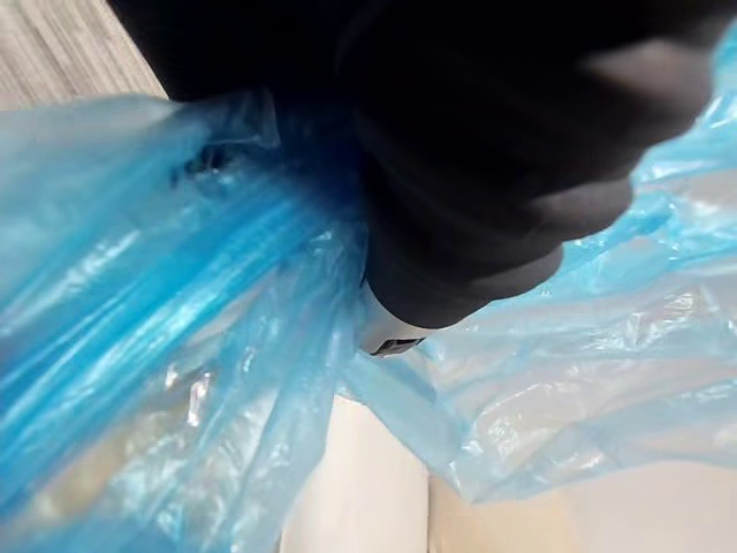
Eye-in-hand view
<question>What's the camera depth reading for the point at x=574, y=107? No need to be exact.</question>
<answer>~6 centimeters</answer>
<question>How far into the scene is the point at x=46, y=278, counting from the camera? No need to be exact.</question>
<answer>~13 centimeters</answer>
<question>is the point at x=157, y=339 closer than 20 centimeters to the camera
Yes or no?</question>
<answer>yes</answer>
